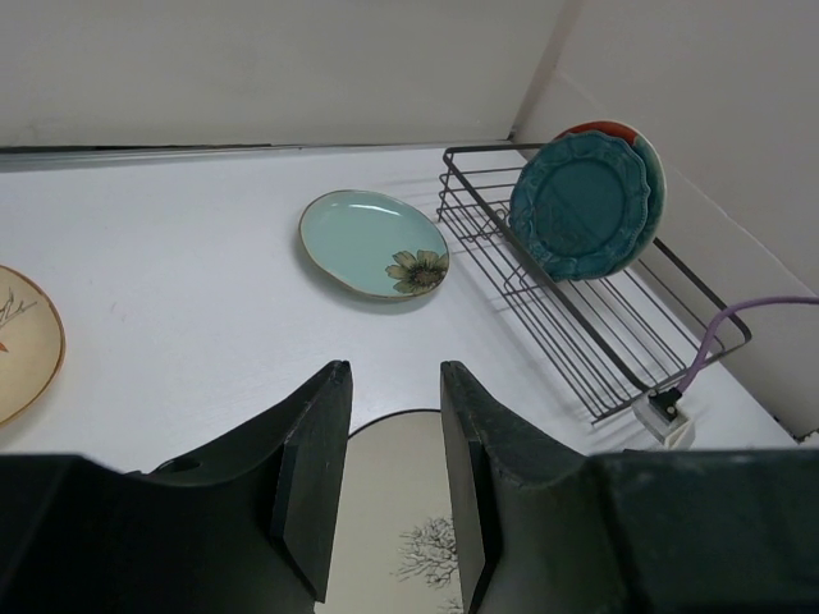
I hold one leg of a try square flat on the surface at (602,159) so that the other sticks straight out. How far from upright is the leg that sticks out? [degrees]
88°
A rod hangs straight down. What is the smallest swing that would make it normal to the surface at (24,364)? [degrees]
7°
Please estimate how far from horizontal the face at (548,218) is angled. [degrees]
70°
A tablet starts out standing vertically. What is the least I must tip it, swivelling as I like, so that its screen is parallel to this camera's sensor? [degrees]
45°
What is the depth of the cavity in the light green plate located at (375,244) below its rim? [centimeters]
1.4 centimeters
